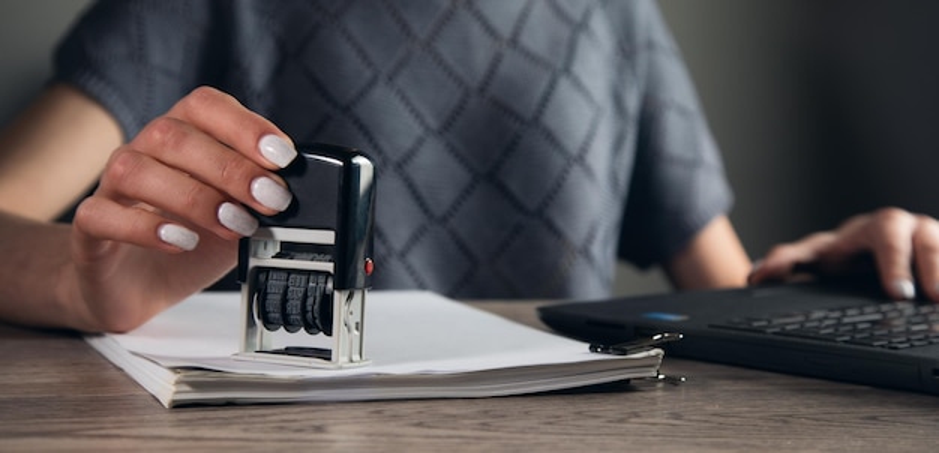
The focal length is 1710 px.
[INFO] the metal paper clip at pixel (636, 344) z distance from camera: 0.723 metres
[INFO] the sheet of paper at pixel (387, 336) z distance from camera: 0.775 metres
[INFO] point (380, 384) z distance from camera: 0.665 metres
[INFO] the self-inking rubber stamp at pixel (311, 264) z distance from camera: 0.673 metres
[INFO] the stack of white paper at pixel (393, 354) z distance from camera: 0.718 metres
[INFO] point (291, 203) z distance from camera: 0.676 metres
